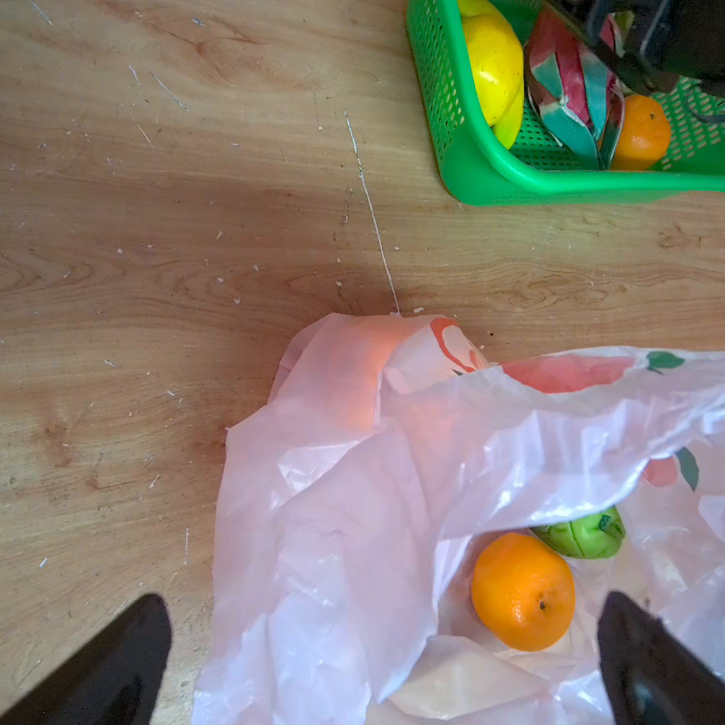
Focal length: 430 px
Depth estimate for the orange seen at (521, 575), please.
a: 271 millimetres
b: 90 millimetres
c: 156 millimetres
a

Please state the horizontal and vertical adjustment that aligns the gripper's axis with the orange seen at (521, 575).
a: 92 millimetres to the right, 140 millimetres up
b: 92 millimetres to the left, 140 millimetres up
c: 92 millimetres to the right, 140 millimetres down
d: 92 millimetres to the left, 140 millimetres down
c

